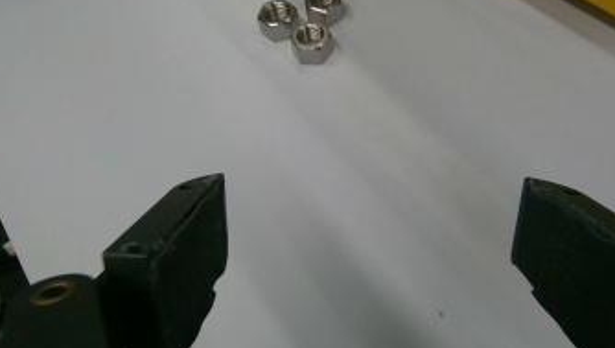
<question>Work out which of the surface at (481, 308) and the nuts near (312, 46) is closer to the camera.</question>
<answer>the surface at (481, 308)</answer>
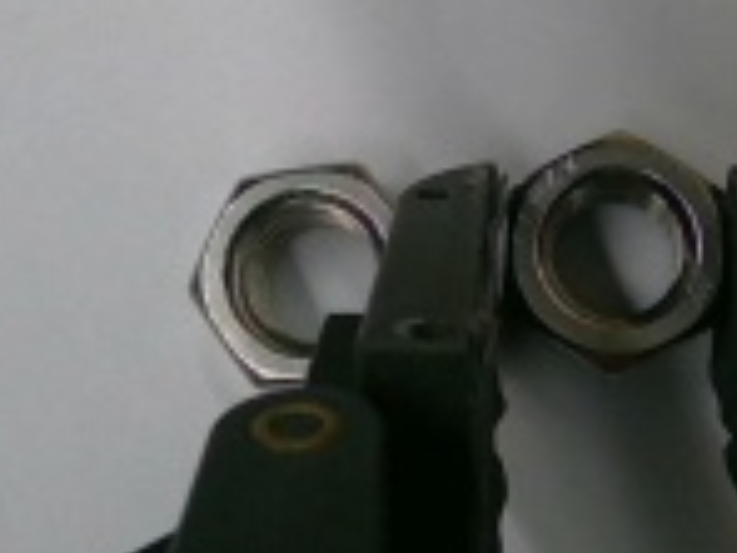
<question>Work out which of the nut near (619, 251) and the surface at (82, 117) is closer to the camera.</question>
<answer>the nut near (619, 251)</answer>
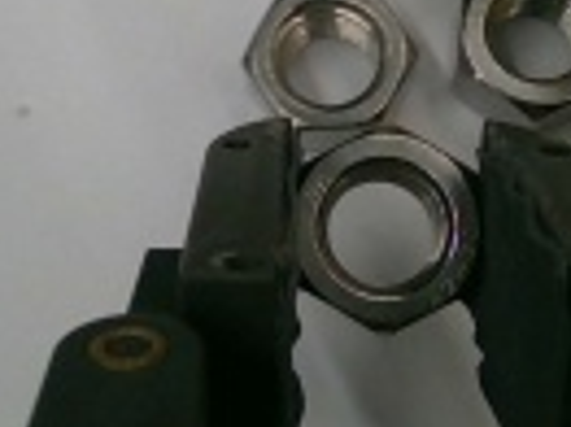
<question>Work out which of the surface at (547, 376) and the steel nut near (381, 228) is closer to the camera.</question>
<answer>the surface at (547, 376)</answer>
